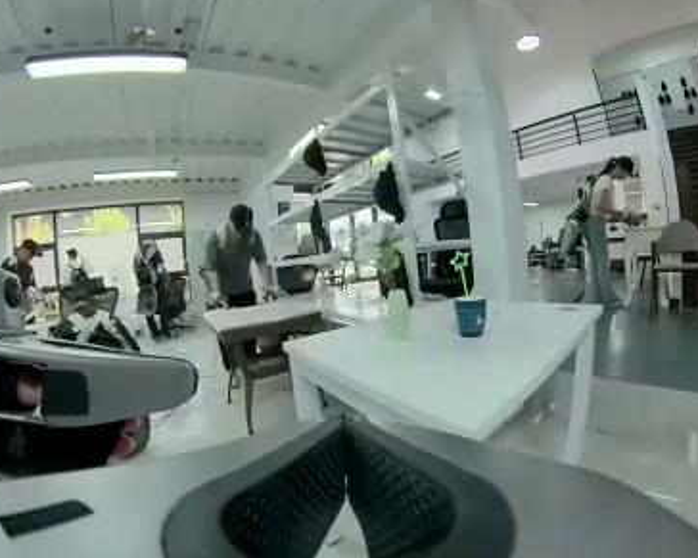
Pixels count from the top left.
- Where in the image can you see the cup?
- <470, 317>
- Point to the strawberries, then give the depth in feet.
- The camera can't see the strawberries from here.
